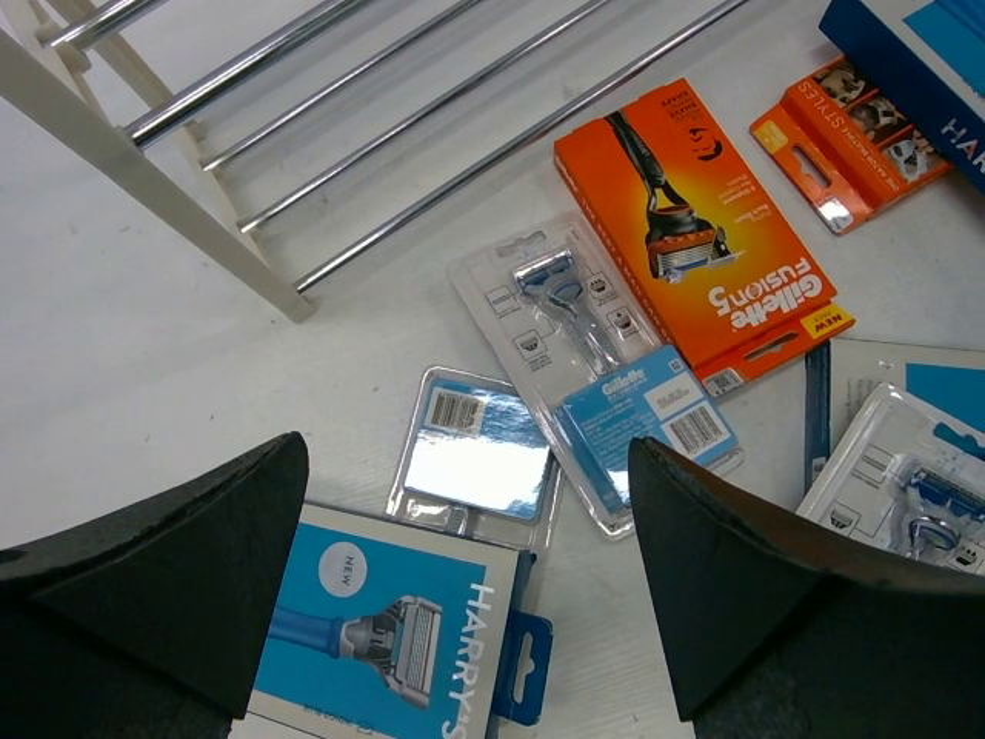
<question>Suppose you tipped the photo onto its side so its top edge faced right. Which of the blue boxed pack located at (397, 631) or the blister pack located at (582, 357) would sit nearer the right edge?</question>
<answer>The blister pack.</answer>
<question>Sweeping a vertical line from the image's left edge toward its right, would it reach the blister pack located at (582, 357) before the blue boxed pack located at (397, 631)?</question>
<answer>No.</answer>
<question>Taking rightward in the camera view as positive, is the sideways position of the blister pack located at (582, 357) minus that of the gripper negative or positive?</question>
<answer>Positive.</answer>
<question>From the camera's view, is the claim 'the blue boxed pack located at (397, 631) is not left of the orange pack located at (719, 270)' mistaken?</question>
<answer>Yes.</answer>
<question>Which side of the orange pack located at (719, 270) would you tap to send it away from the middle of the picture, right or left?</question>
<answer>Left.</answer>
